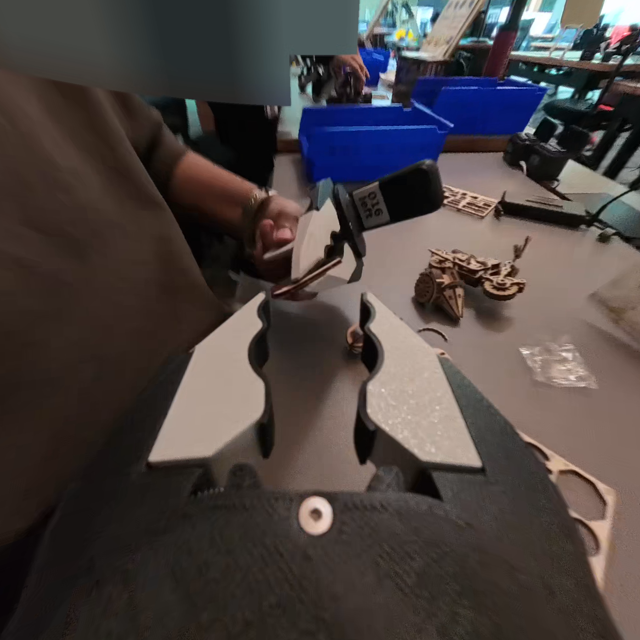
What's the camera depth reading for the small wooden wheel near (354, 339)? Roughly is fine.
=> Looks like 292 millimetres.
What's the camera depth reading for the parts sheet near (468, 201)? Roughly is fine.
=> Looks like 553 millimetres.
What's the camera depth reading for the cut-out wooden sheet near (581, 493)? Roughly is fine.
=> Looks like 216 millimetres.
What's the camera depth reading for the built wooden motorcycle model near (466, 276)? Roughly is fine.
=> Looks like 359 millimetres.
